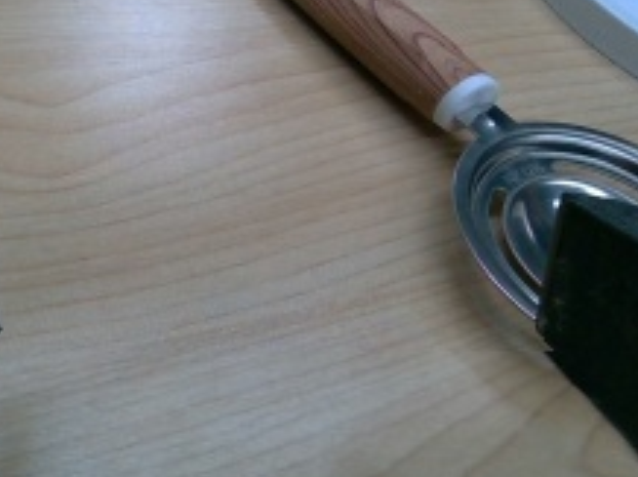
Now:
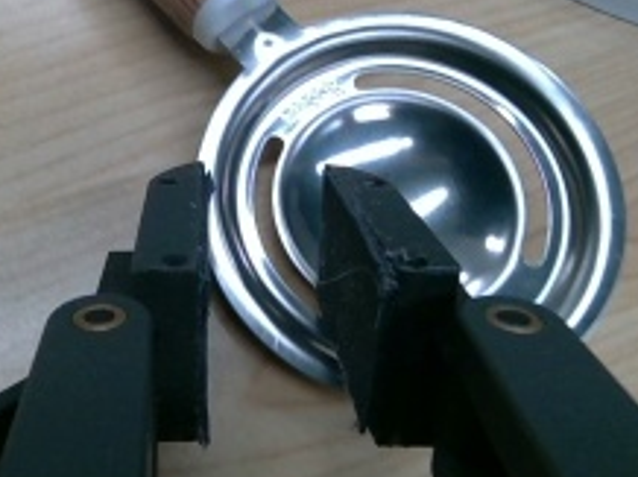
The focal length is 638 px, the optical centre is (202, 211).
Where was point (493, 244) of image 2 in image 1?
out of view
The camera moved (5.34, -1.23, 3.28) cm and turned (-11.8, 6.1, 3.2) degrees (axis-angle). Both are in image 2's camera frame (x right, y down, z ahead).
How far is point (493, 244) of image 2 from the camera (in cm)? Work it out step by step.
Same point in image 1: out of view, so can't triangulate
Depth ≈ 11.1 cm
